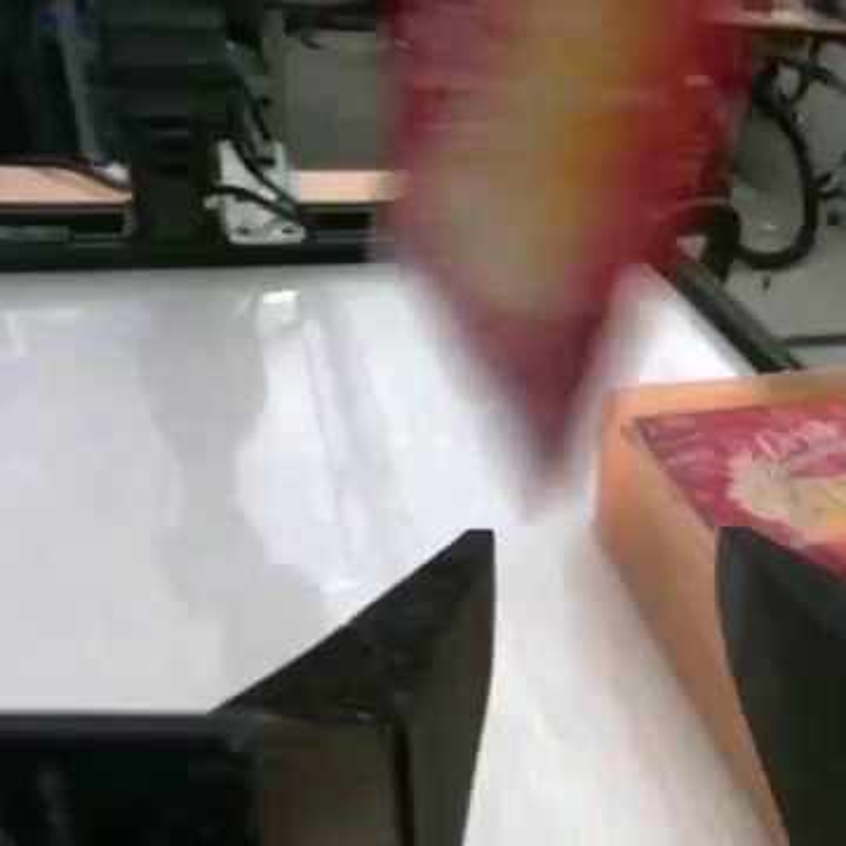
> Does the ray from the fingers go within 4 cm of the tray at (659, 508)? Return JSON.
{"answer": false}
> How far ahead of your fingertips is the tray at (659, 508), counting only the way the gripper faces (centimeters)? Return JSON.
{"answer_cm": 18.0}
